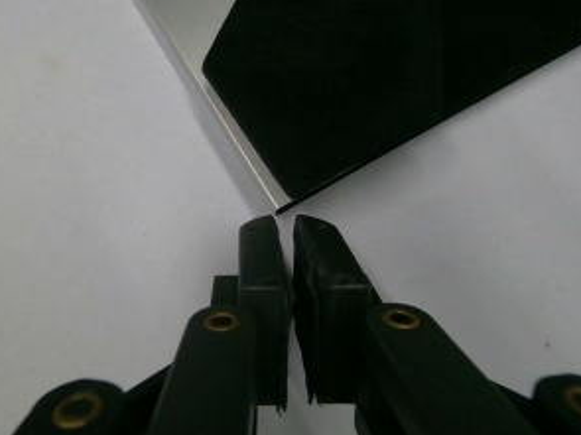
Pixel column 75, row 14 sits 14.1 cm from the camera.
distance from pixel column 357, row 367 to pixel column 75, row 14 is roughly 14.4 cm
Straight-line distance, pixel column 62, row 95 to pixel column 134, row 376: 9.1 cm.
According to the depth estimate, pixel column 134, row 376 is 10.9 cm from the camera.
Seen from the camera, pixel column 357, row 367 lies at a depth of 7.7 cm.
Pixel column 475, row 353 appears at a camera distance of 11.8 cm.
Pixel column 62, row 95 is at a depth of 13.2 cm.
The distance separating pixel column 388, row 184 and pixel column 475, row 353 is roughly 5.1 cm.
